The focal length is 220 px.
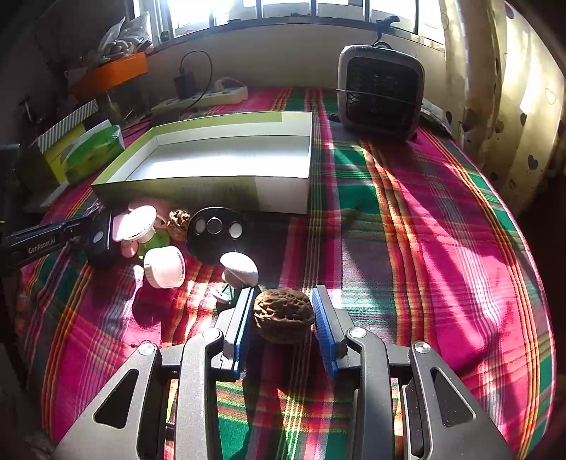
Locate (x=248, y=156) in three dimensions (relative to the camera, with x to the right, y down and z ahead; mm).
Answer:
(-37, -92, 235)

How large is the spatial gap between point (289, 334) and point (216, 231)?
0.279ft

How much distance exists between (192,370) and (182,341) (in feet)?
0.221

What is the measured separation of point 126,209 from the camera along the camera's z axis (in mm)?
166

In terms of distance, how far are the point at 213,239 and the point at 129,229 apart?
0.067 meters

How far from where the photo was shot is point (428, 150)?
0.252 metres

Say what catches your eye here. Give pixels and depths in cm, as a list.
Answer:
- brown walnut (283, 315): 9.6 cm
- grey desk fan (380, 92): 21.3 cm
- small white lamp (239, 269): 12.1 cm
- pink fan (138, 223): 13.5 cm
- pink cap (165, 267): 12.1 cm
- black disc (216, 230): 14.5 cm

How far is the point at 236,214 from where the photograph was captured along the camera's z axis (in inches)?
5.80

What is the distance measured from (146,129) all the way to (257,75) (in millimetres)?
326

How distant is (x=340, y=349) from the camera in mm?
68

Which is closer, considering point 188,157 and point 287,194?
point 287,194

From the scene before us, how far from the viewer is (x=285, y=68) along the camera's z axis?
452 millimetres

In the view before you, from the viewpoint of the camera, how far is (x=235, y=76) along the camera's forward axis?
0.480 m

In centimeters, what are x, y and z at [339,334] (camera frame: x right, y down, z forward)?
(2.2, 3.6, 7.4)

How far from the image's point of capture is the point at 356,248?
150 millimetres

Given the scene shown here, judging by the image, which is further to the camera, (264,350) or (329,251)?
(329,251)

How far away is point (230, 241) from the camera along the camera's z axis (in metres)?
0.143

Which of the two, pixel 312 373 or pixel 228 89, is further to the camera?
pixel 228 89
